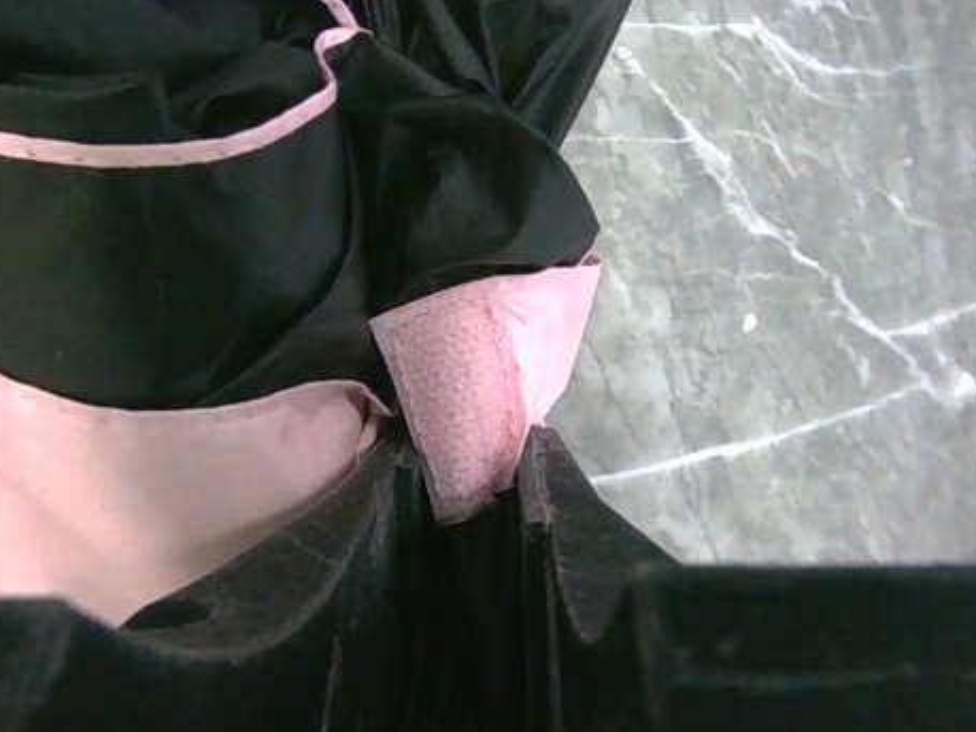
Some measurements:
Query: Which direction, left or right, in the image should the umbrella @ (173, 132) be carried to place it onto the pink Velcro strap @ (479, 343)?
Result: Right.
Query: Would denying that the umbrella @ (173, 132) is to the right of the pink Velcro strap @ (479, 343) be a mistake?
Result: No.
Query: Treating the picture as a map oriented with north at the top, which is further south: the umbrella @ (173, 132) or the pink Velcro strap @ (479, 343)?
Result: The pink Velcro strap.
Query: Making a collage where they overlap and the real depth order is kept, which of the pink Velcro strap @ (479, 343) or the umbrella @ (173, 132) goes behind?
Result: The pink Velcro strap.
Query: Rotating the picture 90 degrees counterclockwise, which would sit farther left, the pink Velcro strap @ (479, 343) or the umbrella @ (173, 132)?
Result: The umbrella.
